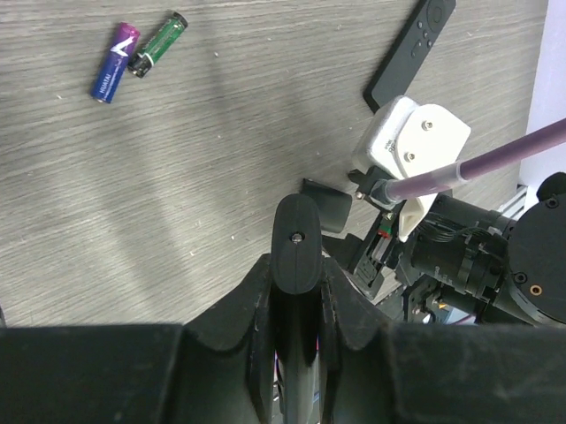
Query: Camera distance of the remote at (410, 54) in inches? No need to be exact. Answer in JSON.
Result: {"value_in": 14}
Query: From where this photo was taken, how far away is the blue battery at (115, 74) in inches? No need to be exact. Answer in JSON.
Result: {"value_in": 8}
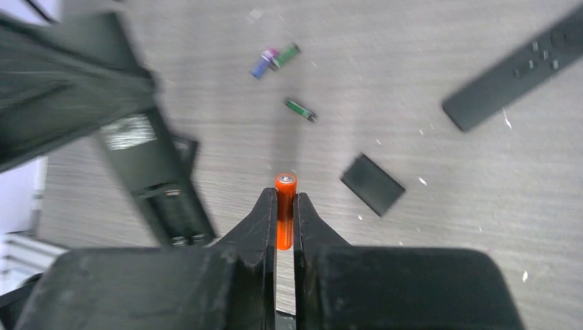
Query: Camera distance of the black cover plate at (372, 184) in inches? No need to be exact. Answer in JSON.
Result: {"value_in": 13}
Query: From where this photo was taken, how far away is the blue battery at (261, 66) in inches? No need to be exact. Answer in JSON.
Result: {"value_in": 15}
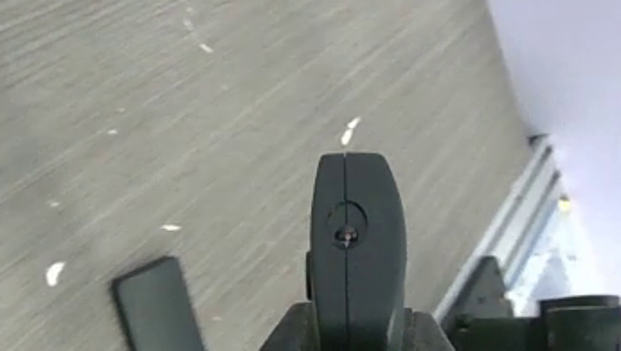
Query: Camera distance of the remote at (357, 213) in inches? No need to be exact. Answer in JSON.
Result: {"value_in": 4}
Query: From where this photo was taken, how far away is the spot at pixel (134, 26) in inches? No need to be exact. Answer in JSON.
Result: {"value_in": 14}
